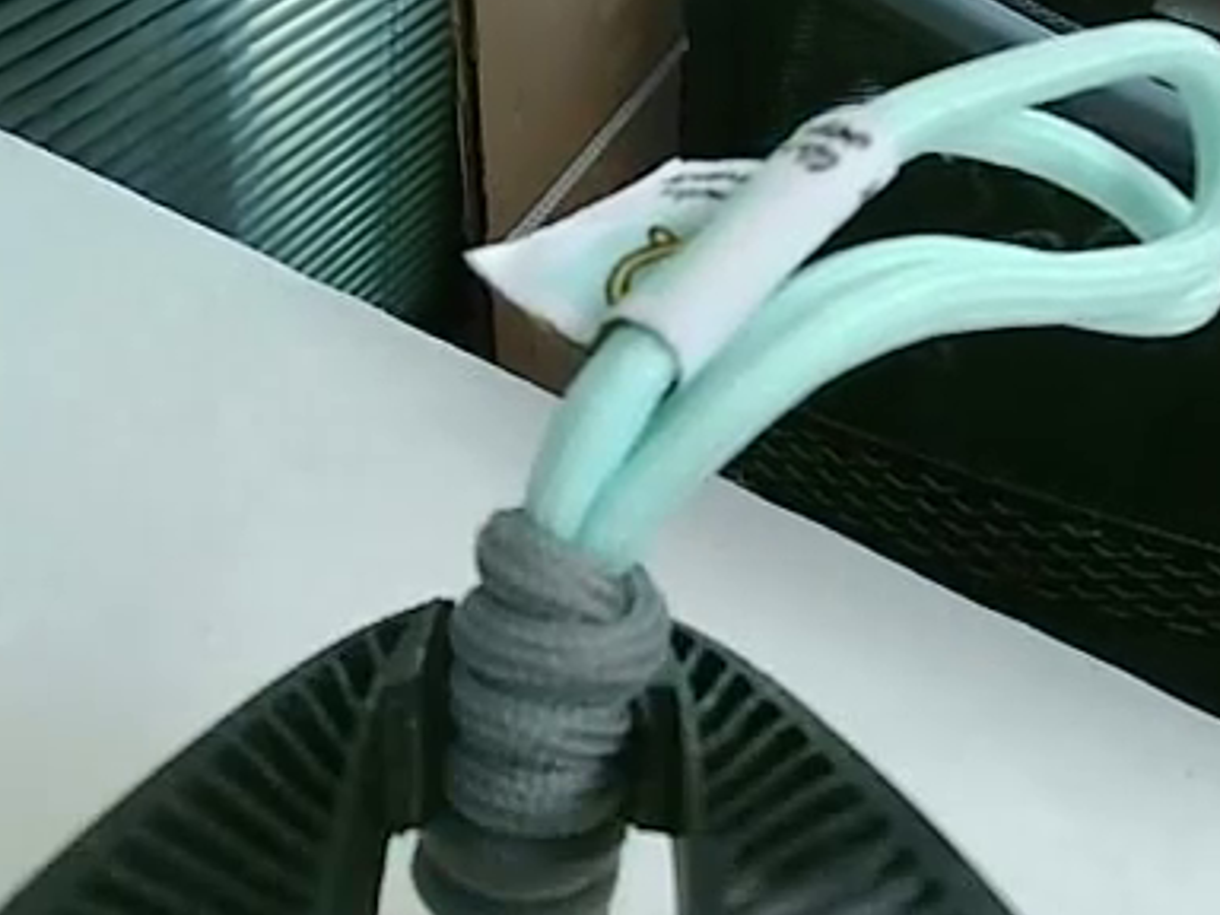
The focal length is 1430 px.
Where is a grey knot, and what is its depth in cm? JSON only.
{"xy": [560, 637], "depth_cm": 12.2}
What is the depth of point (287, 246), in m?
1.202
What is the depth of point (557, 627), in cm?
12.3
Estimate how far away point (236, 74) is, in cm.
106.3
